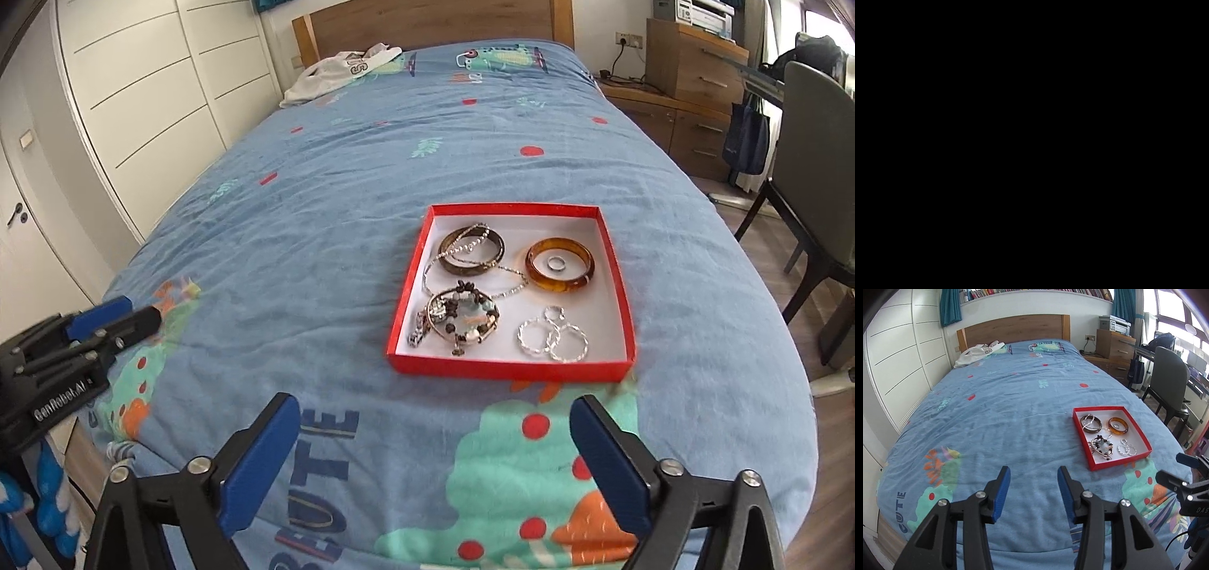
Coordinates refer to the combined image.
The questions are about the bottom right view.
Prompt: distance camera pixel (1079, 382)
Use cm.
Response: Looking through the camera, pixel (1079, 382) is about 62.8 centimeters away.

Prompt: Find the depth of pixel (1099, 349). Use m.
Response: The camera sees pixel (1099, 349) at a depth of 1.529 meters.

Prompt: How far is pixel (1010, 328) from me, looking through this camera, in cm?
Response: Looking through the camera, pixel (1010, 328) is about 132.5 centimeters away.

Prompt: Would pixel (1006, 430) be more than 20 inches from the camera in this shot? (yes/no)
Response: no

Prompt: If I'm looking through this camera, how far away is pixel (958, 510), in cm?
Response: In this image, the depth of pixel (958, 510) is roughly 6.4 centimeters.

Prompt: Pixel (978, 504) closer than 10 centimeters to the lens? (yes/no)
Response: yes

